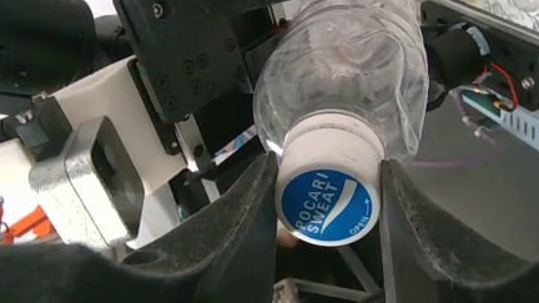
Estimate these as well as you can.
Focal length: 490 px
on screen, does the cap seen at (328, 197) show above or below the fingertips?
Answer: below
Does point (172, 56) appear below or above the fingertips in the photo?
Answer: above
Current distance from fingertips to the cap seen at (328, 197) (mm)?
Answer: about 26 millimeters
